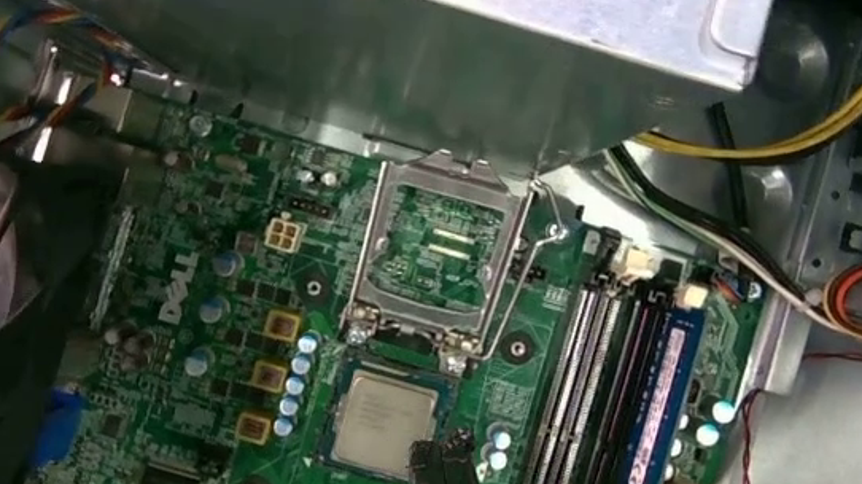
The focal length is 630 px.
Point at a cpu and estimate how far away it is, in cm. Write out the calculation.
Location: (380, 422)
Edges: (336, 410), (431, 437)
Apparent span = √((431 − 336)² + (437 − 410)²) = 99 px
Actual span ≈ 3.4 cm
Distance from the camera = focal length × actual span ÷ apparent span = 630 × 3.4 ÷ 99 = 21.6 cm
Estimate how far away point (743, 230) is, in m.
0.229
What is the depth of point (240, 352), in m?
0.223
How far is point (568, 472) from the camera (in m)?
0.219
